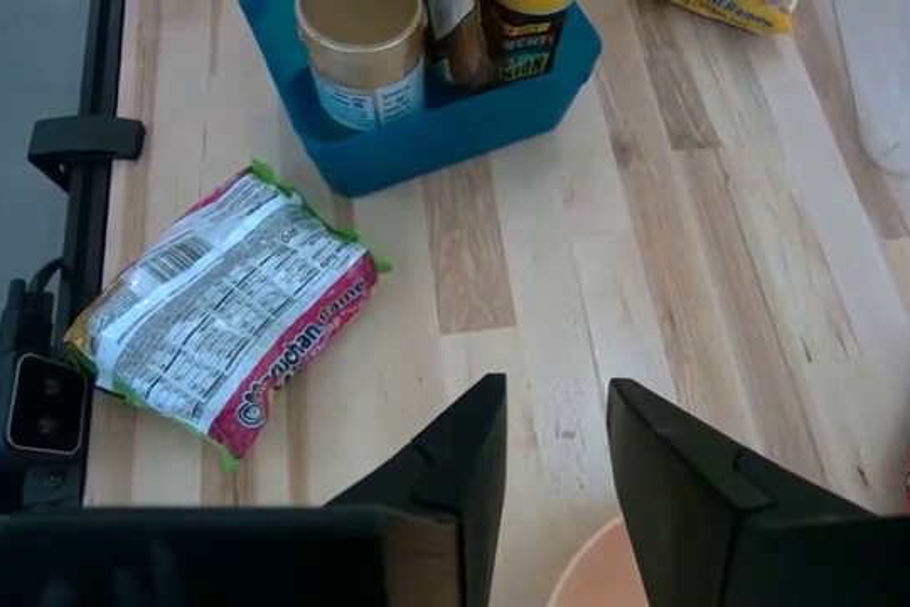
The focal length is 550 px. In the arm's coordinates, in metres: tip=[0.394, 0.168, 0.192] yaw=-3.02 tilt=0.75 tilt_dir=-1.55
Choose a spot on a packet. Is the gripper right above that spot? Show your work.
Packet: pixel (245, 292)
Spot straight below the gripper: (492, 479)
Error right in the image ~ -0.126 m
Error up in the image ~ 0.082 m
Image right, in the arm's axes = (cos(yaw), sin(yaw)) = (cos(-3.02), sin(-3.02)) = (-0.993, -0.121)
Image up, in the arm's axes = (-sin(yaw), cos(yaw)) = (0.121, -0.993)
Move = error right * image right + error up * image up = -0.126 * (-0.993, -0.121) + 0.082 * (0.121, -0.993) = (0.135, -0.066) m
Goal = tip + move = (0.394, 0.168) + (0.135, -0.066) = (0.529, 0.102) m
Distance to move = sqrt(0.135**2 + (-0.066)**2) = 0.150 m
Lined up (within 0.02 m)? 0.150 >= 0.02, so no
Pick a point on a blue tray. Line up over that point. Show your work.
Blue tray: pixel (465, 125)
Spot straight below the gripper: (492, 479)
Error right in the image ~ -0.022 m
Error up in the image ~ 0.195 m
Image right, in the arm's axes = (cos(yaw), sin(yaw)) = (cos(-3.02), sin(-3.02)) = (-0.993, -0.121)
Image up, in the arm's axes = (-sin(yaw), cos(yaw)) = (0.121, -0.993)
Move = error right * image right + error up * image up = -0.022 * (-0.993, -0.121) + 0.195 * (0.121, -0.993) = (0.045, -0.191) m
Goal = tip + move = (0.394, 0.168) + (0.045, -0.191) = (0.439, -0.023) m
Distance to move = sqrt(0.045**2 + (-0.191)**2) = 0.196 m
Lined up before the move (within 0.02 m)? 0.196 >= 0.02, so no
